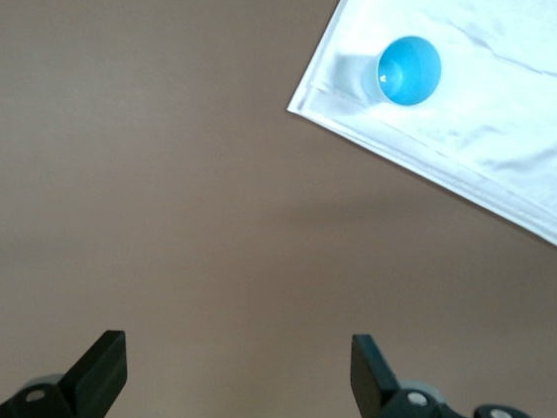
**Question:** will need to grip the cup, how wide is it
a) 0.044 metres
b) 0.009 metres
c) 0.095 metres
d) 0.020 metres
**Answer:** c

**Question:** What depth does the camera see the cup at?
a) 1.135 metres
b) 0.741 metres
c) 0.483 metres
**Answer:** c

